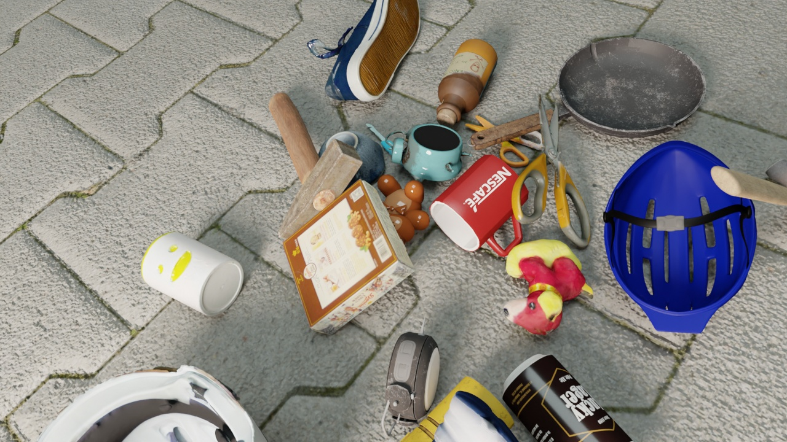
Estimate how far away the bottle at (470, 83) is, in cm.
87.8
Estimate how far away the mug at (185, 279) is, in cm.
75.2
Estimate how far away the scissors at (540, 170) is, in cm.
73.9
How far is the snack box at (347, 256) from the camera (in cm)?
71.6
